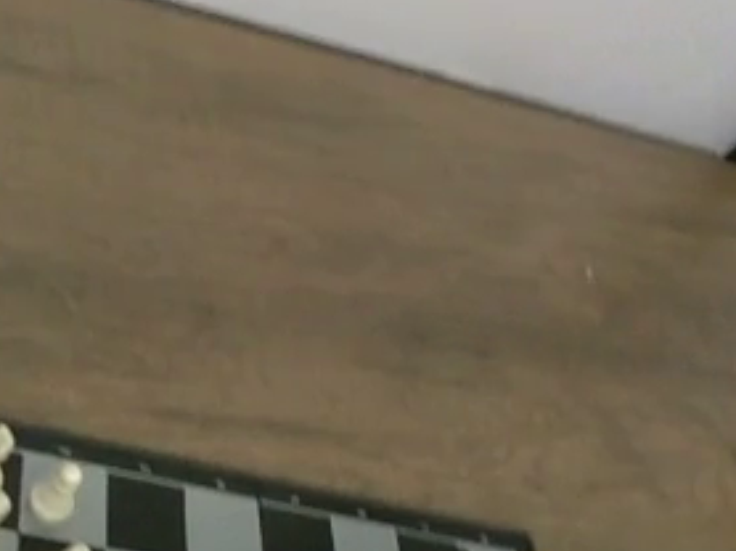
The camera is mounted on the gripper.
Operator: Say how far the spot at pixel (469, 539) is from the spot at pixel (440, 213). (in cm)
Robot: 24.3
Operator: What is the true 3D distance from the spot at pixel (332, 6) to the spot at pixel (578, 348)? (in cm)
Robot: 28.2
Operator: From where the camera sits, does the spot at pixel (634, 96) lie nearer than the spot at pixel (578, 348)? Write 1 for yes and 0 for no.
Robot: 0
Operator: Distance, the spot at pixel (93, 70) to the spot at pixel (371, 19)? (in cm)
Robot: 24.9
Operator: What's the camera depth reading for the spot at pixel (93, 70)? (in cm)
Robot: 54.8
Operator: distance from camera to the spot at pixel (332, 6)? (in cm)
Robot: 71.5
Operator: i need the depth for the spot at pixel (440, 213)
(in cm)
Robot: 64.4
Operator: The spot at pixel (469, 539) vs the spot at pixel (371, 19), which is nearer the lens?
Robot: spot at pixel (469, 539)
